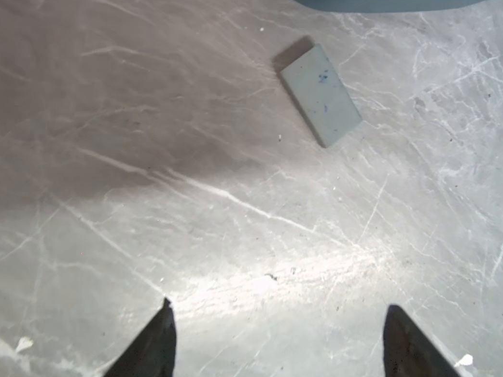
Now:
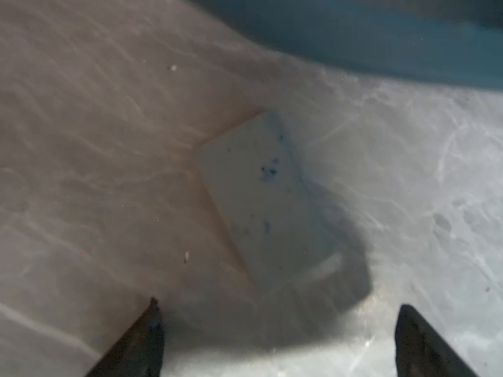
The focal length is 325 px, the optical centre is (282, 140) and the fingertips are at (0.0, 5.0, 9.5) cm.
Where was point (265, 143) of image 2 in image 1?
[319, 62]
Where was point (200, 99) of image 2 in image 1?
[278, 45]
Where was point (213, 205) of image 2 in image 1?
[294, 100]
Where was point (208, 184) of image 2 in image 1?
[292, 87]
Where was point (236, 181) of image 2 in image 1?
[307, 84]
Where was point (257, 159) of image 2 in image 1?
[316, 71]
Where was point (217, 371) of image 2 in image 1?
[304, 203]
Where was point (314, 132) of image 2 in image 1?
[342, 56]
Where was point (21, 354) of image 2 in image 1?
[196, 203]
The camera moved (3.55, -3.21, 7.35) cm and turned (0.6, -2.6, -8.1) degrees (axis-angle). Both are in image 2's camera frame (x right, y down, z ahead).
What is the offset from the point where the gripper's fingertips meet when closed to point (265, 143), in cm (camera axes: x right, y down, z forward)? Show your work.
Match in image 1: (319, 62)
Lens distortion: small
Without the rotation = (319, 62) rotated by (-0.6, 2.6, 8.1) degrees = (344, 72)
Parallax in x = 344 − 265 = 79 px
Pixels from centre = 344 − 282 = 62 px
Depth = (focal length × move right − pixels from centre × move ahead) / parallax = (325 × 3.55 − 62 × 7.35) / 79 = (1153.75 − 455.7) / 79 = 698.05 / 79 = 8.8 cm
Right of the camera = (x − centre x) × depth / focal length = (265 − 282) × 8.8 / 325 = -0.5 cm
Down from the camera = (y − centre y) × depth / focal length = (143 − 140) × 8.8 / 325 = 0.1 cm
Offset = (right, down, depth) − fingertips = (-0.5, 0.1, 8.8) − (0.0, 5.0, 9.5) = (-0.5, -4.9, -0.7) cm
Would the fingertips close on that exact spot? no
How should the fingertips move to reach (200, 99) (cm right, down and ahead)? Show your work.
Match in image 1: (278, 45)
Lens distortion: small
Without the rotation = (278, 45) rotated by (-0.6, 2.6, 8.1) degrees = (306, 50)
Parallax in x = 306 − 200 = 106 px
Pixels from centre = 306 − 282 = 24 px
Depth = (focal length × move right − pixels from centre × move ahead) / parallax = (325 × 3.55 − 24 × 7.35) / 106 = (1153.75 − 176.4) / 106 = 977.35 / 106 = 9.2 cm
Right of the camera = (x − centre x) × depth / focal length = (200 − 282) × 9.2 / 325 = -2.3 cm
Down from the camera = (y − centre y) × depth / focal length = (99 − 140) × 9.2 / 325 = -1.2 cm
Offset = (right, down, depth) − fingertips = (-2.3, -1.2, 9.2) − (0.0, 5.0, 9.5) = (-2.3, -6.2, -0.3) cm
Would the fingertips close on that exact spot? no
